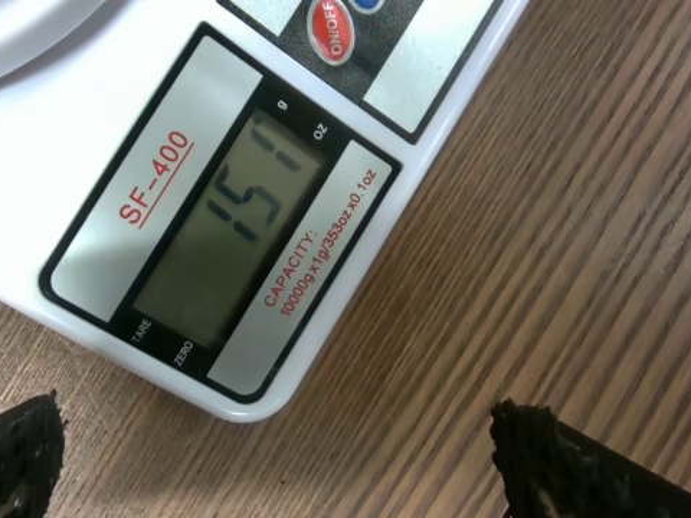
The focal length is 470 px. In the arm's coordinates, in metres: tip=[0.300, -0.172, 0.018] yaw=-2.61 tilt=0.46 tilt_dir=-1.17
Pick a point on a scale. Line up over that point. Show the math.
Scale: pixel (163, 189)
Going straight down, the gripper lands at: (283, 404)
Error right in the picture: about -0.027 m
Error up in the picture: about 0.048 m
Picture right, in the arm's axes = (cos(yaw), sin(yaw)) = (cos(-2.61), sin(-2.61)) = (-0.862, -0.507)
Picture up, in the arm's axes = (-sin(yaw), cos(yaw)) = (0.507, -0.862)
Move = error right * picture right + error up * picture up = -0.027 * (-0.862, -0.507) + 0.048 * (0.507, -0.862) = (0.048, -0.028) m
New position = tip + move = (0.300, -0.172) + (0.048, -0.028) = (0.348, -0.200) m
Distance to move = sqrt(0.048^2 + (-0.028)^2) = 0.056 m
Lined up to begin with (within 0.02 m)? 0.056 >= 0.02, so no
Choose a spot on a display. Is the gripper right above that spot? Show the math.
Display: pixel (246, 206)
Going straight down, the gripper lands at: (283, 404)
Error right in the picture: about -0.009 m
Error up in the picture: about 0.046 m
Picture right, in the arm's axes = (cos(yaw), sin(yaw)) = (cos(-2.61), sin(-2.61)) = (-0.862, -0.507)
Picture up, in the arm's axes = (-sin(yaw), cos(yaw)) = (0.507, -0.862)
Move = error right * picture right + error up * picture up = -0.009 * (-0.862, -0.507) + 0.046 * (0.507, -0.862) = (0.031, -0.035) m
New position = tip + move = (0.300, -0.172) + (0.031, -0.035) = (0.331, -0.207) m
Distance to move = sqrt(0.031^2 + (-0.035)^2) = 0.047 m
Lined up (within 0.02 m)? 0.047 >= 0.02, so no
